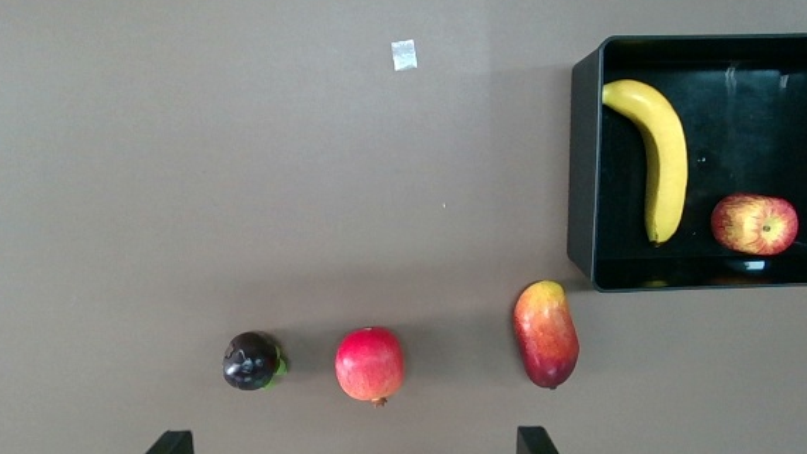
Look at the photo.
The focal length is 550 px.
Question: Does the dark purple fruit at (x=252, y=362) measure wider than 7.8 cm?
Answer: nope

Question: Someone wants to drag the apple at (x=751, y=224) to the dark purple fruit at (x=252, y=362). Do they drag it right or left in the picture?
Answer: left

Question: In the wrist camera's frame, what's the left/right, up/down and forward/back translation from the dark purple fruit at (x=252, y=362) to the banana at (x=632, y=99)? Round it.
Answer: 40 cm right, 28 cm up, 2 cm back

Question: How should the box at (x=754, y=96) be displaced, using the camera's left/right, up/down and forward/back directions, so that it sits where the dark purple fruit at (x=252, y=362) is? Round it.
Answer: 55 cm left, 29 cm down, 2 cm back

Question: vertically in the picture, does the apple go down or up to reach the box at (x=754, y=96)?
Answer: up

